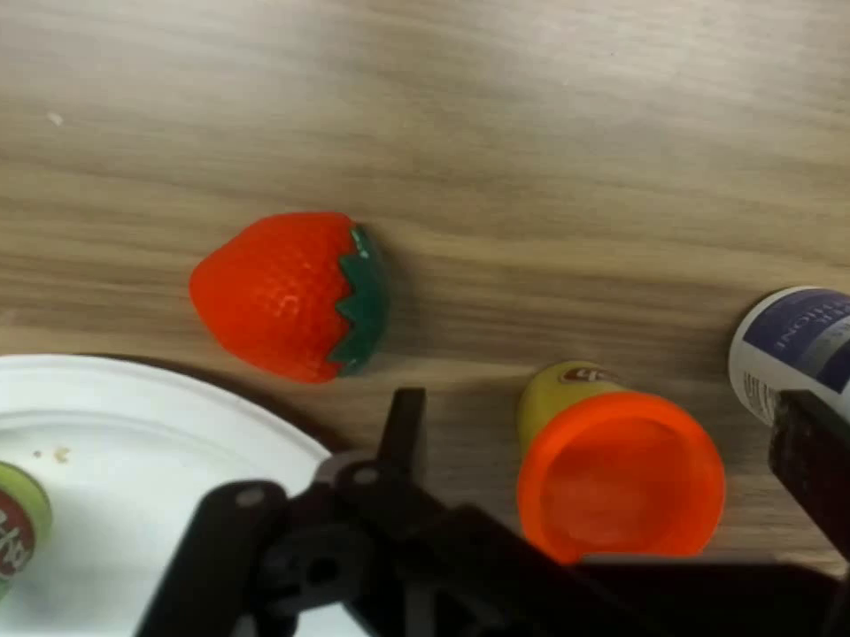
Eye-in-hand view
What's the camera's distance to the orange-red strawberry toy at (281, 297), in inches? Estimated at 6in.
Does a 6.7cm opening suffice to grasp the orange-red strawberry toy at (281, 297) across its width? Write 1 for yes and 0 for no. 1
